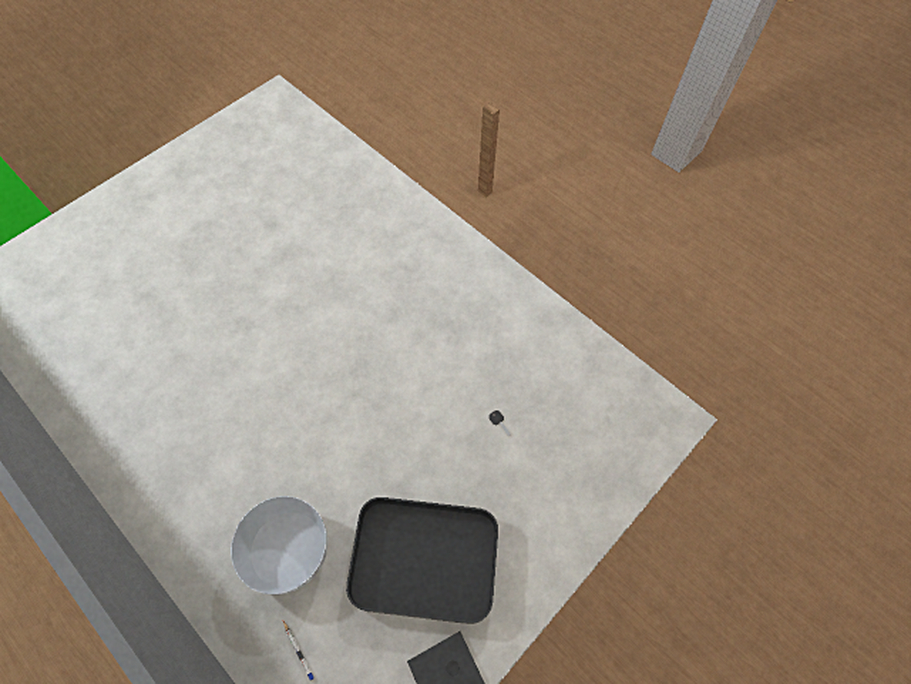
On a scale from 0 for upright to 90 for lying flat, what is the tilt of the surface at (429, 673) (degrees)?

90

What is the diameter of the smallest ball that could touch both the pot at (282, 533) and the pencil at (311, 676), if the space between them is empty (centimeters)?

4.4

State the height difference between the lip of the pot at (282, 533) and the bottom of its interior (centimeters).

6.2

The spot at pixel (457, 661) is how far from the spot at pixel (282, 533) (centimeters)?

36.8

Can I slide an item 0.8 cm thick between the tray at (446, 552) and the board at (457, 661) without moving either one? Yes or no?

yes

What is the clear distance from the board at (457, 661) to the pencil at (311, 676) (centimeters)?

14.9

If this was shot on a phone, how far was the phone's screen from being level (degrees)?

27

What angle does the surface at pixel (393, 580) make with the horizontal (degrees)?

0

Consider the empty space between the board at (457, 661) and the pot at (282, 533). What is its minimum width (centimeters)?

20.1

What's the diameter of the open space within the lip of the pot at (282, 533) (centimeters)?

15.3

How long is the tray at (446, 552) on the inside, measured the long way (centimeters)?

23.6

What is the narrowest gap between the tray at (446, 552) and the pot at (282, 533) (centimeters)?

4.2

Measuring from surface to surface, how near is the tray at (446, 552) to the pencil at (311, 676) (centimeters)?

10.5

